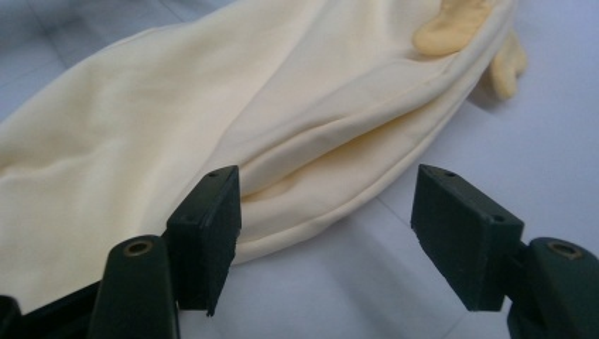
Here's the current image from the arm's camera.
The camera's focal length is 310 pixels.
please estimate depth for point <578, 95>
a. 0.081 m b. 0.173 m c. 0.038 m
b

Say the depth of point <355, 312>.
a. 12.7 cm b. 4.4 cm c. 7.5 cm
a

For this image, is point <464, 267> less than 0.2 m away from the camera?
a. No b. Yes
b

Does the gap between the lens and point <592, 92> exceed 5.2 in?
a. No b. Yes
b

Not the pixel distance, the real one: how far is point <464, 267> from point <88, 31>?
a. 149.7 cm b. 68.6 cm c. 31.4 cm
c

